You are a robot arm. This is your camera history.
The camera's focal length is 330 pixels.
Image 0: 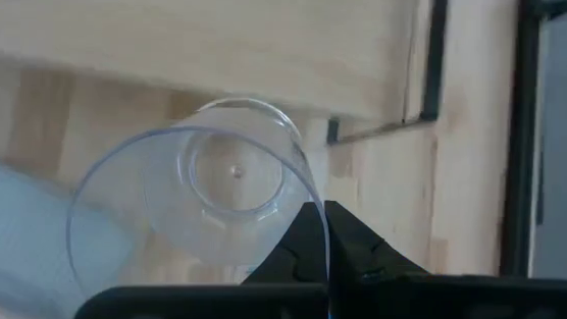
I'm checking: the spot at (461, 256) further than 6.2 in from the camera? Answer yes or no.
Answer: Yes.
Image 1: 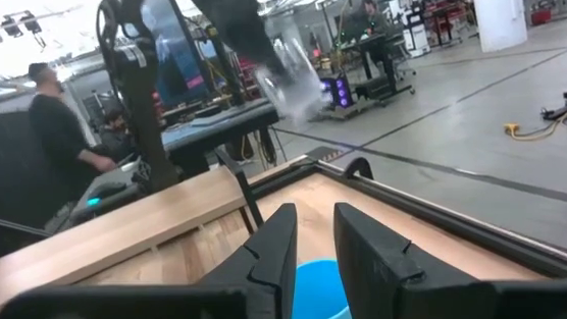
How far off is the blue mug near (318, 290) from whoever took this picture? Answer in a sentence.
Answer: The blue mug near (318, 290) lies at roughly 13.1 in from the camera.
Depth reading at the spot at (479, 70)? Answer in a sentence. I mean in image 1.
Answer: Seen from the camera, the spot at (479, 70) lies at a depth of 182.1 in.
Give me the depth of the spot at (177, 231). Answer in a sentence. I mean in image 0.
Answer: The camera's distance to the spot at (177, 231) comes out to 6.3 in.
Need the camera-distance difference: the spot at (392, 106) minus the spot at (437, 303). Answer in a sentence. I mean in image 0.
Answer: Along the optical axis, the spot at (392, 106) lies beyond the spot at (437, 303) by 7.1 in.
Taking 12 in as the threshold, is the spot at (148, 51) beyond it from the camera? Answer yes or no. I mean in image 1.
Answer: Yes.
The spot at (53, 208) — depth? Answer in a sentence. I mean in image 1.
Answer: Measured from the camera, the spot at (53, 208) is 148.5 in away.
